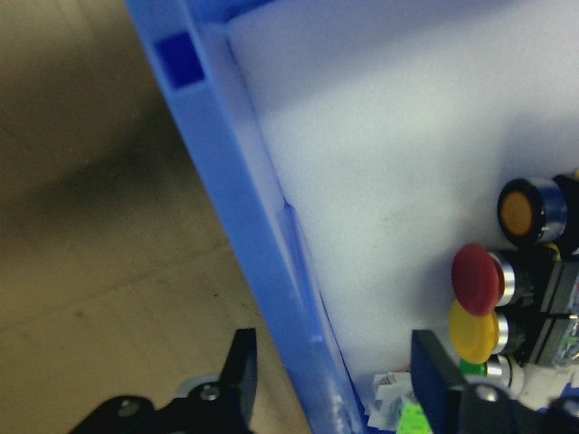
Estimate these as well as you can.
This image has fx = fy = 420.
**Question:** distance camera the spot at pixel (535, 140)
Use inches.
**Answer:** 9.1 inches

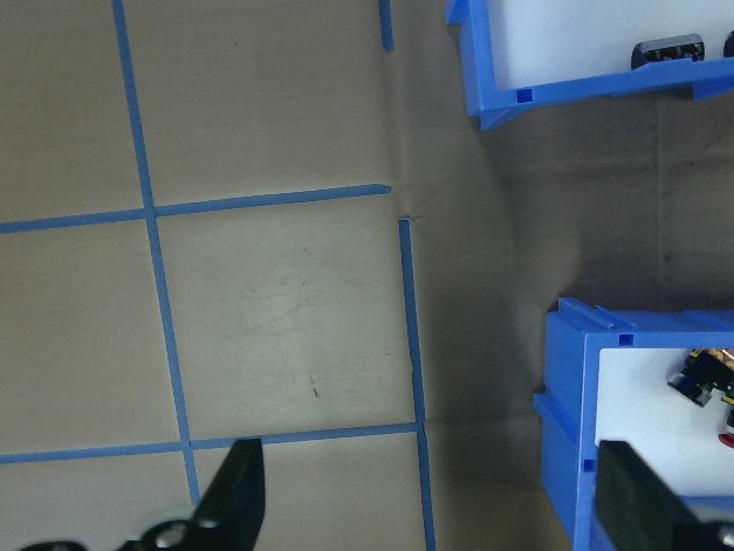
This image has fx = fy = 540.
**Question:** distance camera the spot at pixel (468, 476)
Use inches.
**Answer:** 21.6 inches

